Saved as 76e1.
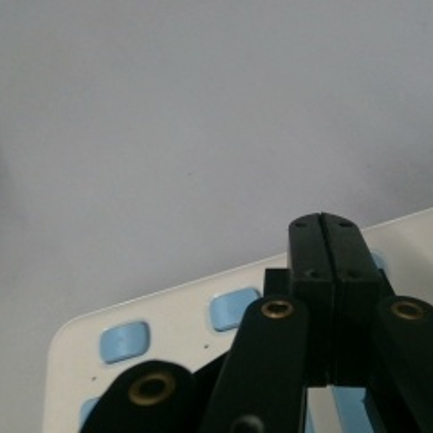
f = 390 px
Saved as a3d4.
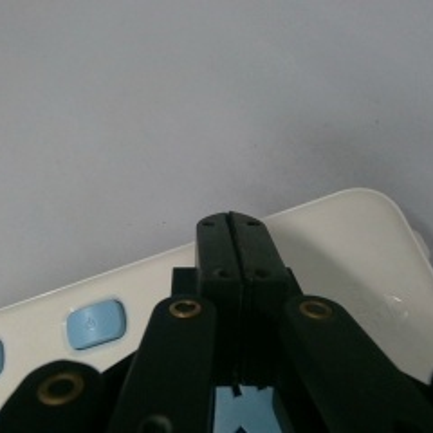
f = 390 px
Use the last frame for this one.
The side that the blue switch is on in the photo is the left.
